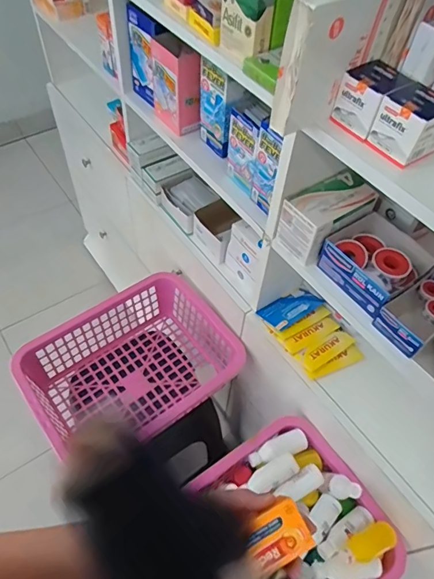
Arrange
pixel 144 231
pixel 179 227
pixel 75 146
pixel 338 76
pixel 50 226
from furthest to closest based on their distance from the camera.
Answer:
pixel 50 226 > pixel 75 146 > pixel 144 231 > pixel 179 227 > pixel 338 76

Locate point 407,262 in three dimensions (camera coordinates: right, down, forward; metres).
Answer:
(0.274, -0.039, 0.628)

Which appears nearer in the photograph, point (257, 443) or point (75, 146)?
point (257, 443)

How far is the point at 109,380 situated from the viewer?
1.00 meters

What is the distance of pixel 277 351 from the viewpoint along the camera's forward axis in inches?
32.76

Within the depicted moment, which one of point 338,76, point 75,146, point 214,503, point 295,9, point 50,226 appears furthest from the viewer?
point 50,226

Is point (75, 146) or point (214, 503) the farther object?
point (75, 146)

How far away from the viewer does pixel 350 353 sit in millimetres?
814

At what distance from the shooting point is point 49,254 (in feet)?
6.61

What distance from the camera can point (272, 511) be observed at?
35.2cm

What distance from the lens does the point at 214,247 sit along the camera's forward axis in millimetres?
935

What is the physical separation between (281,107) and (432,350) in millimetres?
379

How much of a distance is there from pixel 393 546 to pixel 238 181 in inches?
26.33

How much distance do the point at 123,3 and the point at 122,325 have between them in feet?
2.18

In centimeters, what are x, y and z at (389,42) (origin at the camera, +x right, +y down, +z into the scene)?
(19.0, -27.2, 48.0)

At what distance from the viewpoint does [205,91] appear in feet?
2.45

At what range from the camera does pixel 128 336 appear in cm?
107.7

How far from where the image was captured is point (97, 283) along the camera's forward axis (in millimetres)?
1689

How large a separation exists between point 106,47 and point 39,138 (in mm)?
1433

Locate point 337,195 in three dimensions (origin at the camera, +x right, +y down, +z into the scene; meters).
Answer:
(0.177, -0.138, 0.640)

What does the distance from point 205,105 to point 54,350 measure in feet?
1.95

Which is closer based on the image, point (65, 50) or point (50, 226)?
point (65, 50)

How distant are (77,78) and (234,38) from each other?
33.72 inches
